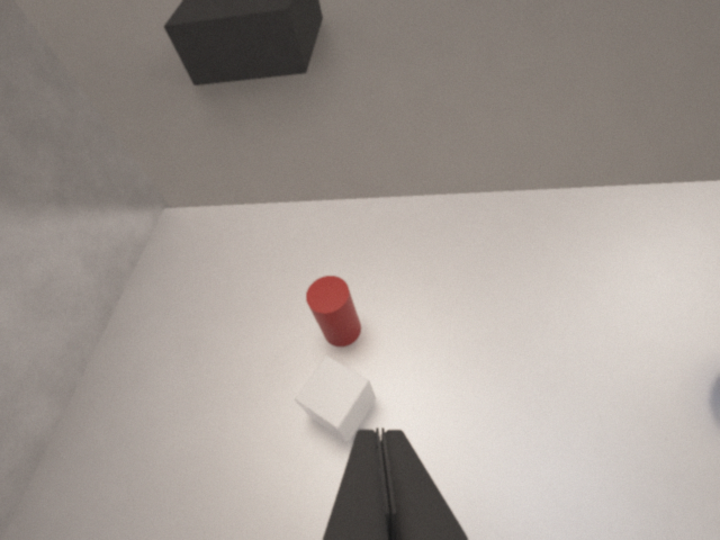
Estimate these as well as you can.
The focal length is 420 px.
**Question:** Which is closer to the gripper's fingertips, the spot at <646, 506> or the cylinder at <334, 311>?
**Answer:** It's the cylinder at <334, 311> that's closer.

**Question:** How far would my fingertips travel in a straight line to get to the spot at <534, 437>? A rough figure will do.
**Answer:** Roughly 26cm.

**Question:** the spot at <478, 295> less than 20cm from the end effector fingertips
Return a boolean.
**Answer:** false

